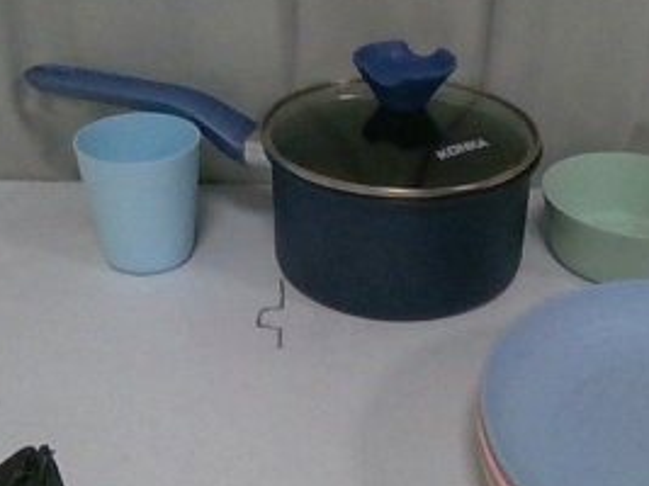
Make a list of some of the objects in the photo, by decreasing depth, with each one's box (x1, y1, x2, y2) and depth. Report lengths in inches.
- glass pot lid: [260, 80, 542, 199]; 22.4 in
- light blue cup: [73, 112, 199, 275]; 22.2 in
- dark blue saucepan: [24, 41, 542, 321]; 20.4 in

